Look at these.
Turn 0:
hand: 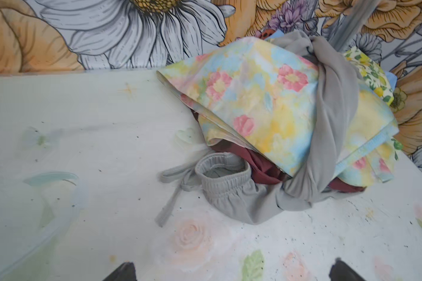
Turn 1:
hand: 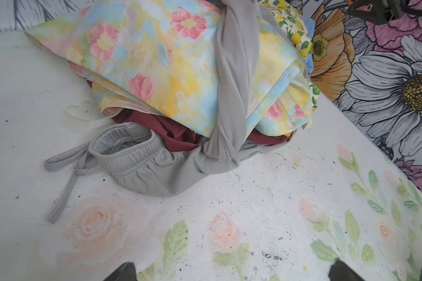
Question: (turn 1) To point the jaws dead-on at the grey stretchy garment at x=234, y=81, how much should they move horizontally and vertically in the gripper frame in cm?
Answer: 0.3 cm to the right and 6.1 cm up, roughly.

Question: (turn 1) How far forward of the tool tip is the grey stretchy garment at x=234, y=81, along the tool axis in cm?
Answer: 18.4 cm.

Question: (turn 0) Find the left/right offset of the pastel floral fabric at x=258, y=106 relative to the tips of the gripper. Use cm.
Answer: It's 3.9 cm to the right.

